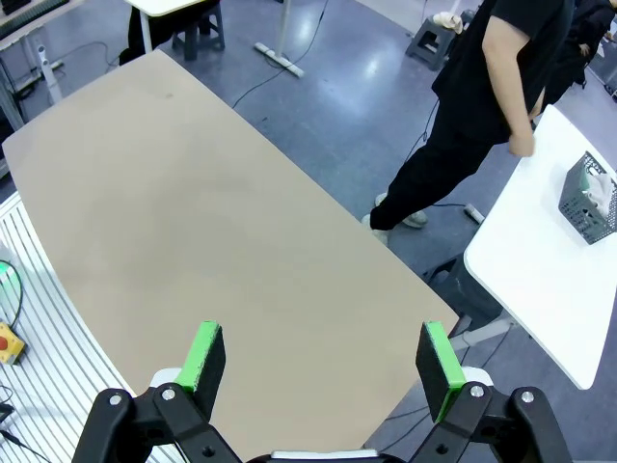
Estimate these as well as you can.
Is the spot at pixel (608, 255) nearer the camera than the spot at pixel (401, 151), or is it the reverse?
spot at pixel (608, 255)
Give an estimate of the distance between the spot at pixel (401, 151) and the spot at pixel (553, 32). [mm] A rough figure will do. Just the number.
1512
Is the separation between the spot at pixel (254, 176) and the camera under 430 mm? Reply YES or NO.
NO
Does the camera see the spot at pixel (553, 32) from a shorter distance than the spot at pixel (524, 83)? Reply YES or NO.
YES
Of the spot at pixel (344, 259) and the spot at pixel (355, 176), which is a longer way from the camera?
spot at pixel (355, 176)
